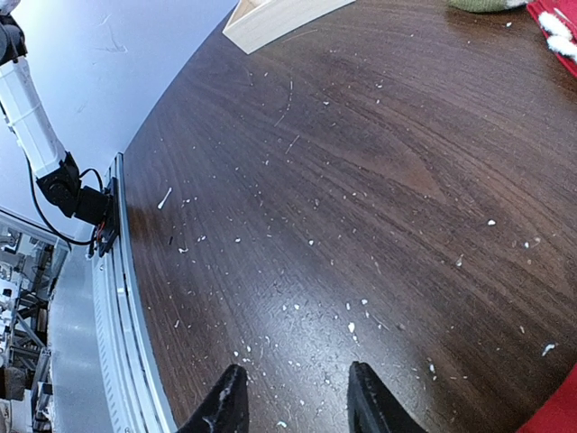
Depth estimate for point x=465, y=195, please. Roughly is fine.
about 0.14 metres
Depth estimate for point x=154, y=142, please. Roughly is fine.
about 0.49 metres
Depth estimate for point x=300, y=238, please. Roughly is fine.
about 0.20 metres
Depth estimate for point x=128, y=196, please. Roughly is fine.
about 0.47 metres
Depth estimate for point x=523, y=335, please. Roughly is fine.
about 0.10 metres
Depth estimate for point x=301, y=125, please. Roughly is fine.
about 0.25 metres
